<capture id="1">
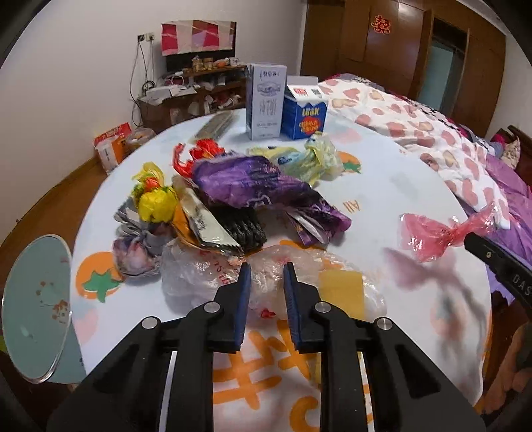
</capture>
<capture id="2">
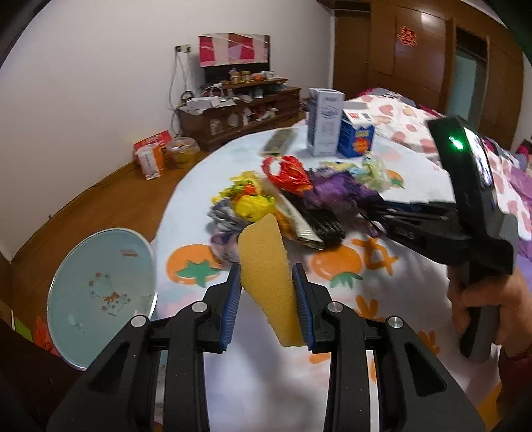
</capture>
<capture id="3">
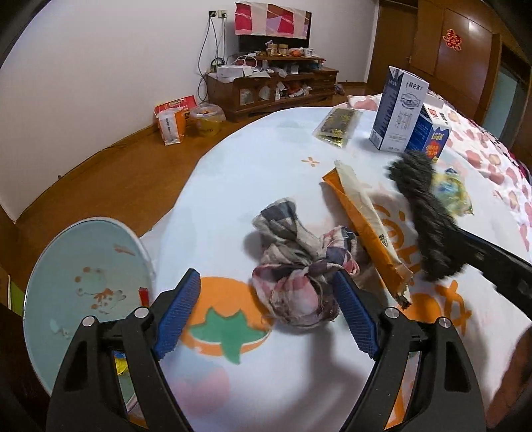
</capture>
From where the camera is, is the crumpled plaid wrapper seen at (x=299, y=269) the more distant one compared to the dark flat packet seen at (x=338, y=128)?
no

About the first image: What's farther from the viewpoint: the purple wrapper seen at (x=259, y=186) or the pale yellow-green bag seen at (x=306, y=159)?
the pale yellow-green bag

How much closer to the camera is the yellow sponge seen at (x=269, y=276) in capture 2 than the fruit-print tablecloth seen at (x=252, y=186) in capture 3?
3.2 in

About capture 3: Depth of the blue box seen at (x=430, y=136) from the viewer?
8.7 in

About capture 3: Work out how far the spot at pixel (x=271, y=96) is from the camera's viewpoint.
65.3 in

